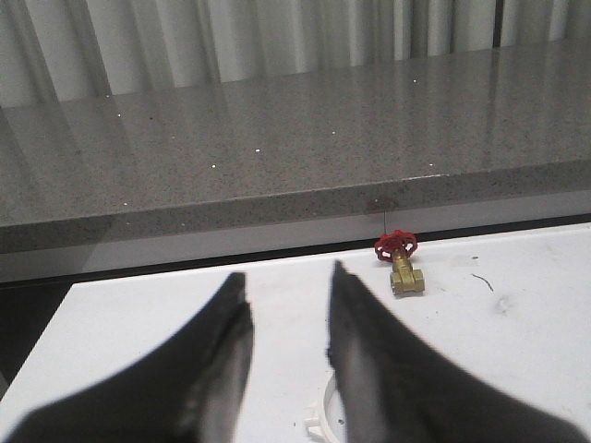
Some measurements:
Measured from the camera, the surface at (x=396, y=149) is 63.5 centimeters away.
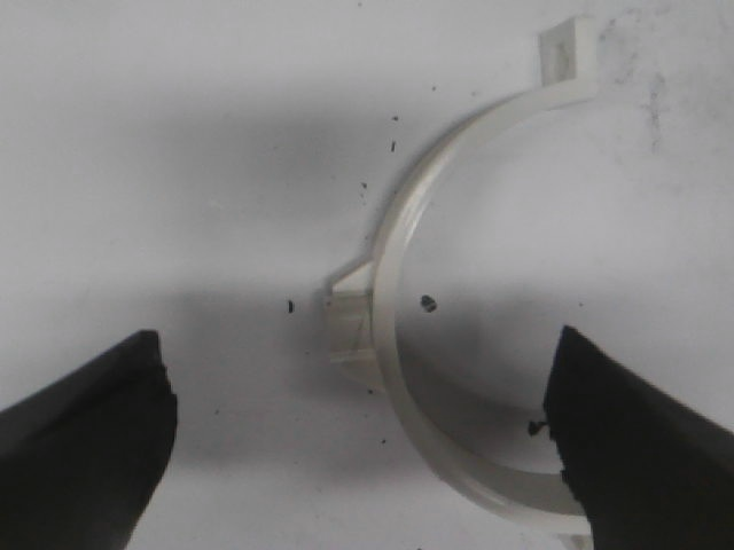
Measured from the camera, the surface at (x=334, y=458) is 16.3 centimeters away.
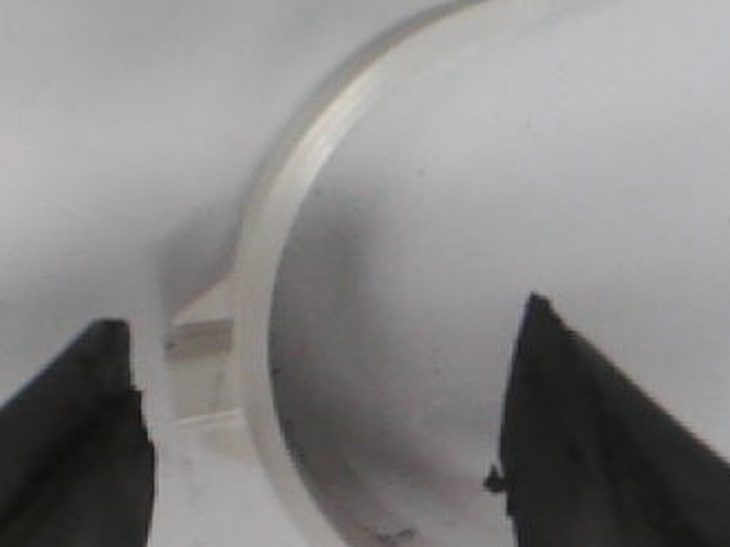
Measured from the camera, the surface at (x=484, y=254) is 20.2 centimeters away.
